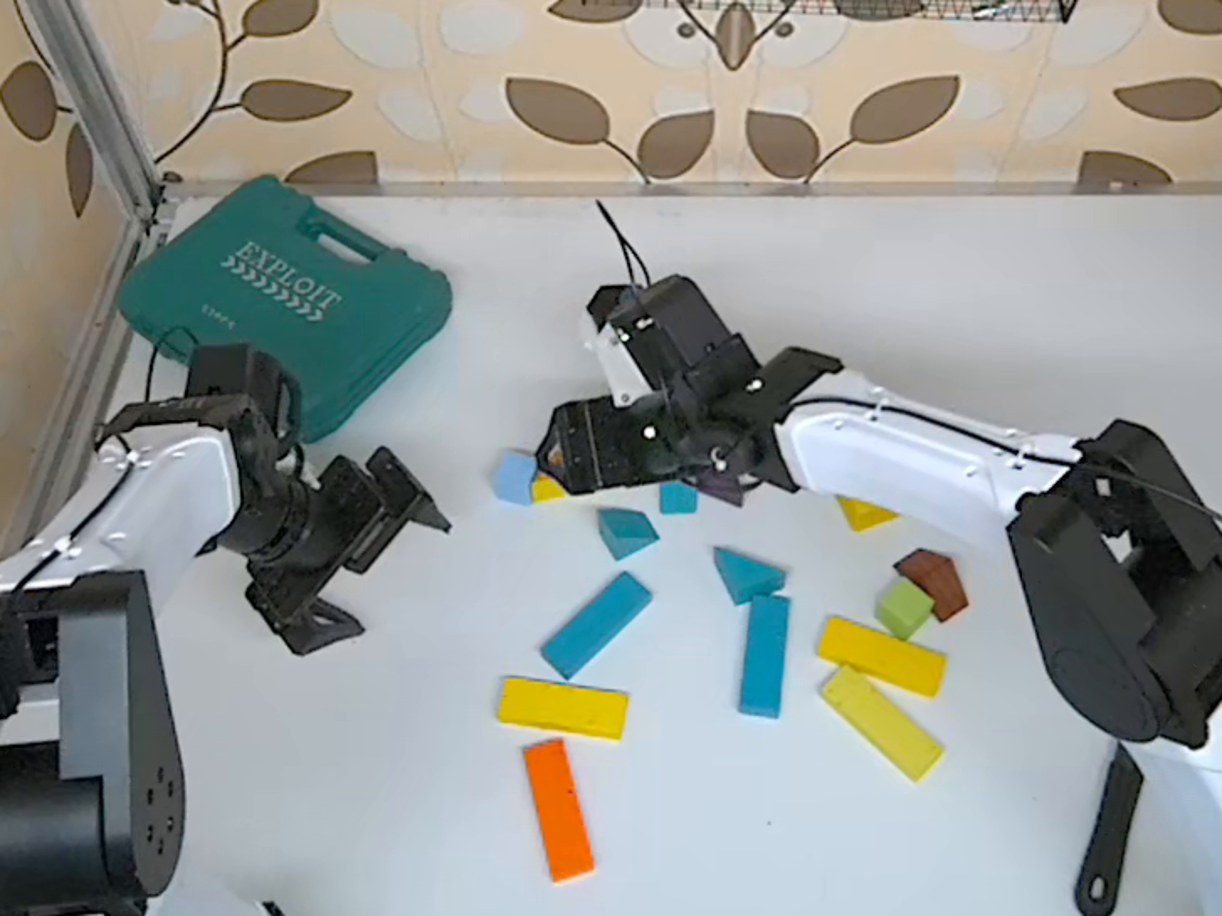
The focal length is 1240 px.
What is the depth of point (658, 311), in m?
0.778
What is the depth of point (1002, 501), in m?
0.594
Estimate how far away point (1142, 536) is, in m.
0.616
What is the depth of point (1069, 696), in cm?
60.9
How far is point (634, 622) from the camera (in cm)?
94.7
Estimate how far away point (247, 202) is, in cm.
116.8
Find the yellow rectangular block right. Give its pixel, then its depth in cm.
(839, 641), 93.2 cm
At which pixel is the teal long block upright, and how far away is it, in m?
(769, 634), 0.933 m
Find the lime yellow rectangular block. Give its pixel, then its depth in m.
(901, 738), 0.887 m
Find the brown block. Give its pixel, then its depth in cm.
(933, 573), 94.4 cm
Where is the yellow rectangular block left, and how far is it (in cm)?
(557, 705), 90.3 cm
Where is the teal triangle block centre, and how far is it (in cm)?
(742, 577), 96.2 cm
